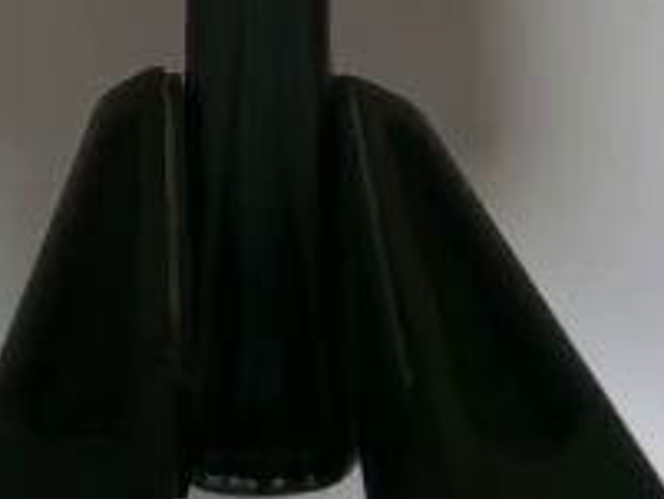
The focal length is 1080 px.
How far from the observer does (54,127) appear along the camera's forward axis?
17.3 centimetres

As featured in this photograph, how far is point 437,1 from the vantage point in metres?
0.17

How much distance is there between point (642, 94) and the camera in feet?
0.60

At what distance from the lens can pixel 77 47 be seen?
0.559ft

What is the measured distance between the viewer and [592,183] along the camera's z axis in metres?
0.18

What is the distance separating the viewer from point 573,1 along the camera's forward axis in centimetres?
17.8

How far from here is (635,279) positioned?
18.8 cm

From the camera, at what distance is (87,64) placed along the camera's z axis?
171 mm
